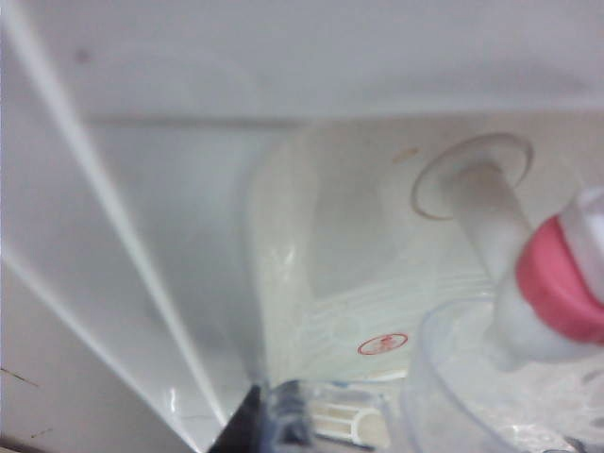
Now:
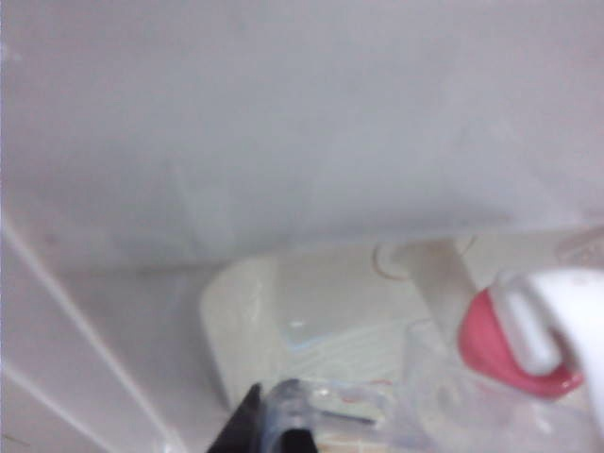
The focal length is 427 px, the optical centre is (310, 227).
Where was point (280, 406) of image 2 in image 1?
moved
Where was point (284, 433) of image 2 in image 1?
on the gripper
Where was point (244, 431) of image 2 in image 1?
on the gripper
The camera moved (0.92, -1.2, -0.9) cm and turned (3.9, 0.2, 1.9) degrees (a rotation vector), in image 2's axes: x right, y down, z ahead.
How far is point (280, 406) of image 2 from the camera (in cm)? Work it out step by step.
Same point in image 1: it moved, so can't triangulate
Estimated depth ≈ 8.9 cm
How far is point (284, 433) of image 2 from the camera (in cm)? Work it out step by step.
Same point in image 1: it moves with the camera, so can't triangulate
Estimated depth ≈ 8.1 cm
